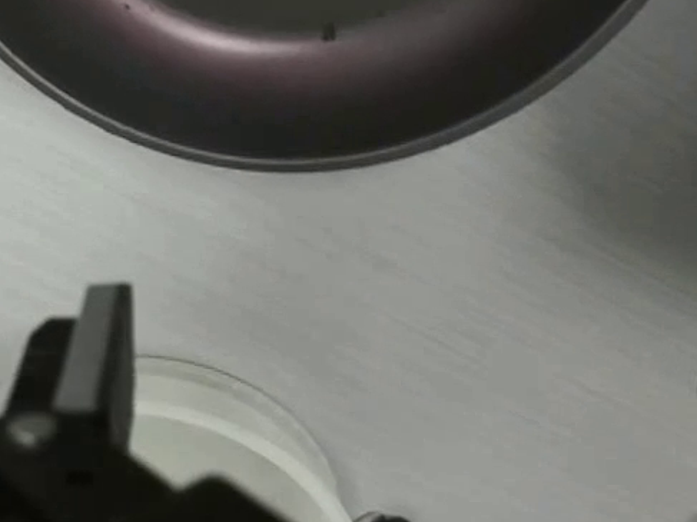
### What's the z-distance of point (520, 182) from the camera?
about 53.6 cm

### Give me the depth of point (236, 375).
about 61.9 cm

### Camera distance of point (292, 351)?
about 60.7 cm

### Is the gap between the camera and point (432, 356) smaller than 37 cm? (yes/no)
no

### Let me know the depth of point (43, 200).
about 55.2 cm

### Depth of point (673, 175) from the viewer?
about 52.9 cm

